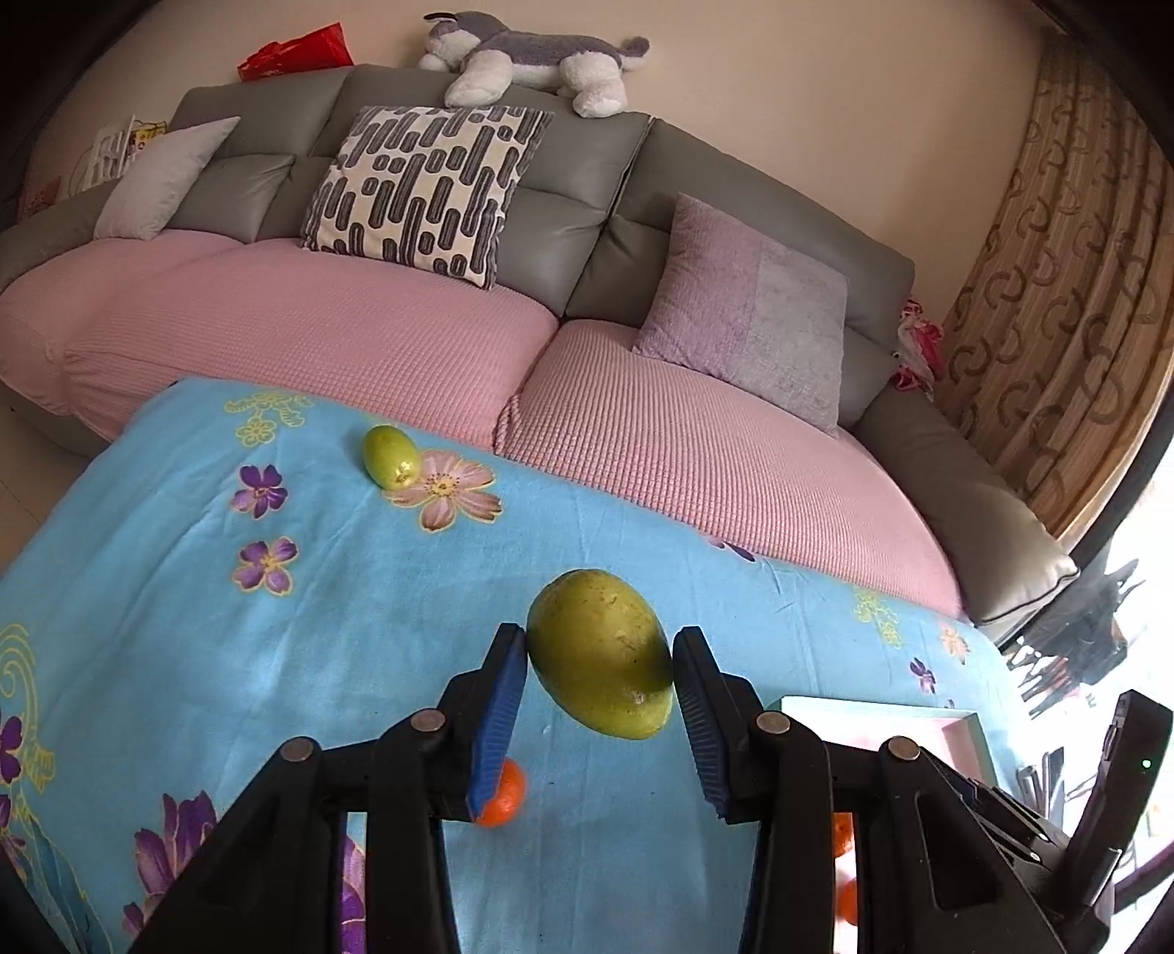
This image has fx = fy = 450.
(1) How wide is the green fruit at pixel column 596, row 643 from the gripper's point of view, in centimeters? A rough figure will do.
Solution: 3 cm
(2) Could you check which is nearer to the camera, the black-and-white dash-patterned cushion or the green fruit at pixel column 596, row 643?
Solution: The green fruit
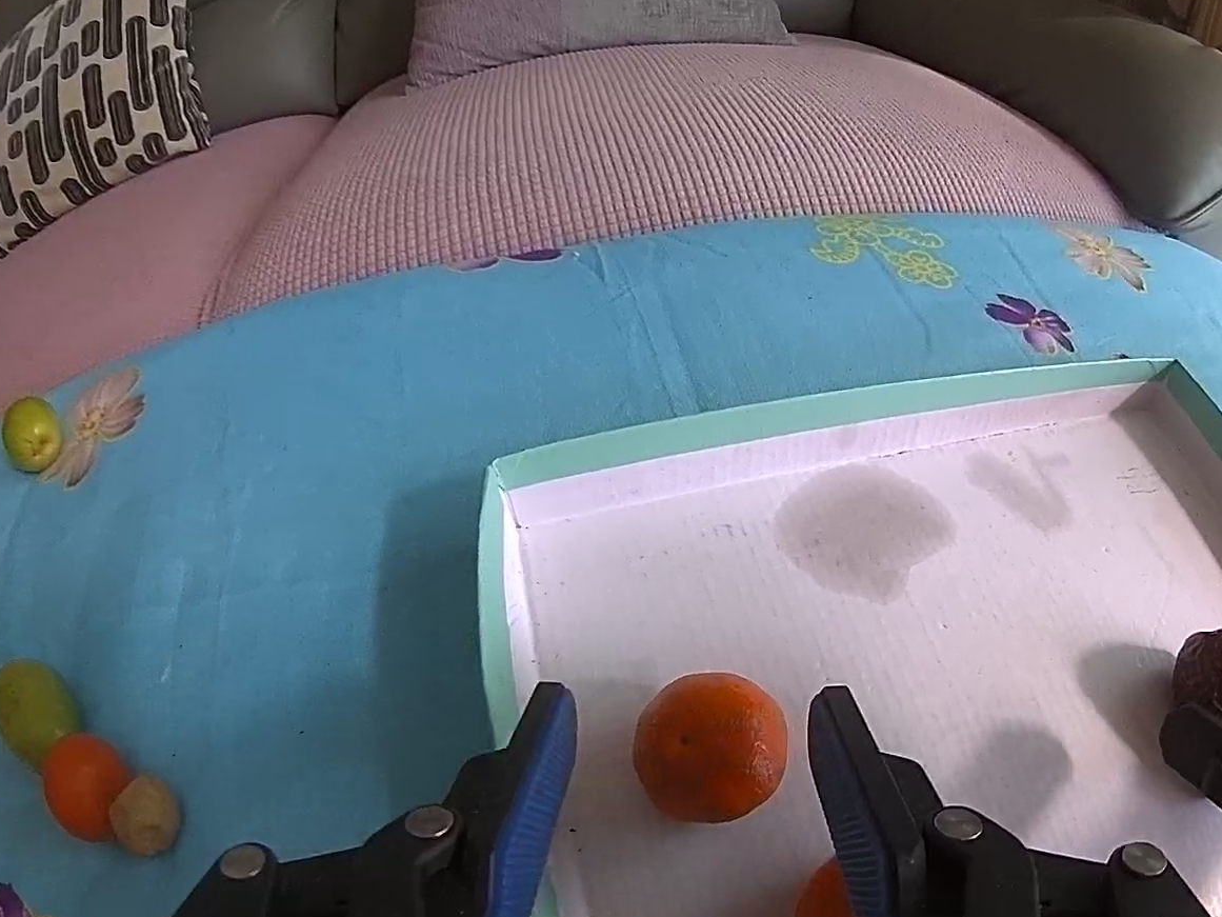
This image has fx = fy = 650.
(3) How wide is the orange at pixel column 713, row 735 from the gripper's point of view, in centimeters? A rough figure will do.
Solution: 3 cm
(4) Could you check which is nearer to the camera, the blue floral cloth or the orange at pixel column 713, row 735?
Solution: The orange
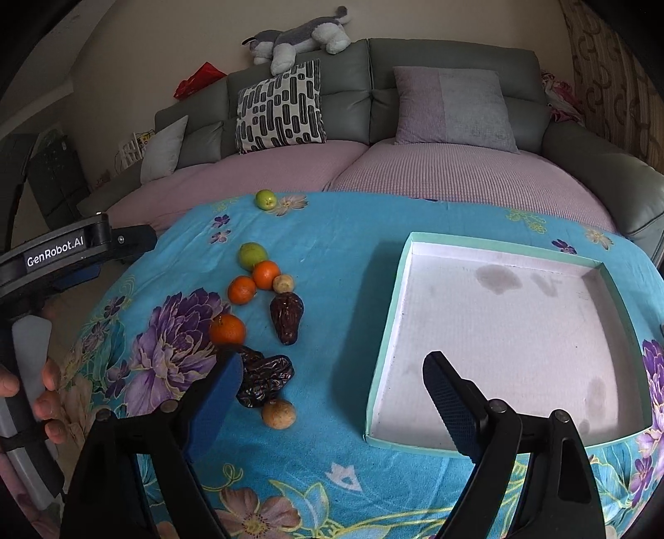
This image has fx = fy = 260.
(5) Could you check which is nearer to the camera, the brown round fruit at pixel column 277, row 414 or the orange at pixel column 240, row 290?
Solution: The brown round fruit
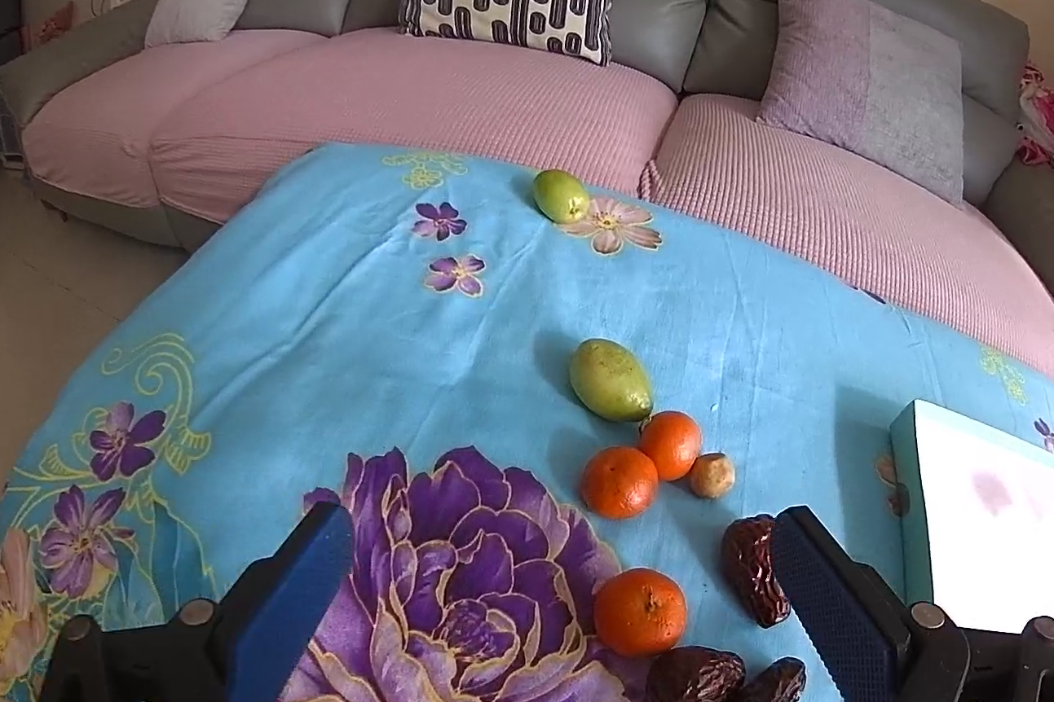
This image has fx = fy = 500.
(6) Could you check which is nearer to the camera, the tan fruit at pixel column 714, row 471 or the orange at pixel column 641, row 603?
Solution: The orange
